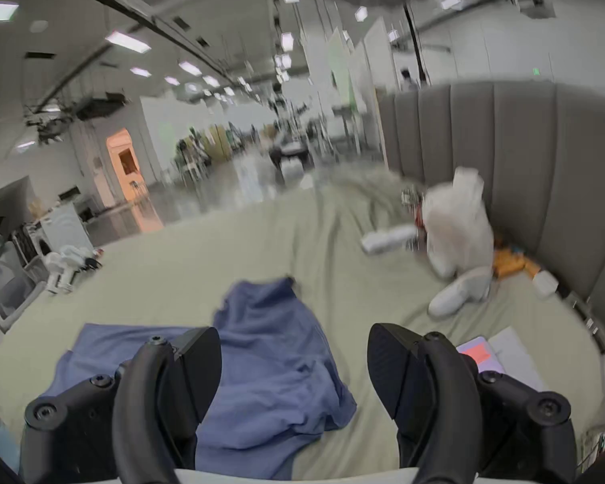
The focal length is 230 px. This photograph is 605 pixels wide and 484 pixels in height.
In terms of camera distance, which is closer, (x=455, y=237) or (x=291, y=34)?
(x=455, y=237)

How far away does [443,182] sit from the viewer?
1.988ft

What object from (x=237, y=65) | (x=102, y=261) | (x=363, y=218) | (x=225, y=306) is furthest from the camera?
(x=237, y=65)

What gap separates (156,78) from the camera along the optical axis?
492.0cm

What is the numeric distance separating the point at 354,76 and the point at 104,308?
407.1cm

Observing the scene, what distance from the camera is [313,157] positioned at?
3.938 metres

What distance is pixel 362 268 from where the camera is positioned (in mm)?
471

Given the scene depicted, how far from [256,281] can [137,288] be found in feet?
1.356

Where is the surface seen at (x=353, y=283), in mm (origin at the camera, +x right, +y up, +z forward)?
(101, -82, 440)

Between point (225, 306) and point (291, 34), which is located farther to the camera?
point (291, 34)

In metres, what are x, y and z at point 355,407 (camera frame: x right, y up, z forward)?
(0.068, -0.211, 0.238)

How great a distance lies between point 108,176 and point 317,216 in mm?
8112

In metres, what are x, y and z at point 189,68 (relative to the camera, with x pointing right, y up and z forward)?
(-3.559, 5.359, 5.158)

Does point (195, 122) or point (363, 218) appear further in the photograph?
point (195, 122)

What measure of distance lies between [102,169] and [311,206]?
26.717 feet

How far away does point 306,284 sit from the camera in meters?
0.469

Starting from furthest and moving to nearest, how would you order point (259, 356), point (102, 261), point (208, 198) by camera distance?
point (208, 198)
point (102, 261)
point (259, 356)

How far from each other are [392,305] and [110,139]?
8.522 m

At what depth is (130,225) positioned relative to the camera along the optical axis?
341.9 cm

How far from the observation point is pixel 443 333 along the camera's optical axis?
292mm

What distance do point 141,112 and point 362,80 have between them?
6.350 m

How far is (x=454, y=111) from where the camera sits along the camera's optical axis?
0.441 m

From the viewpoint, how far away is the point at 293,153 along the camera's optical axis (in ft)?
12.333
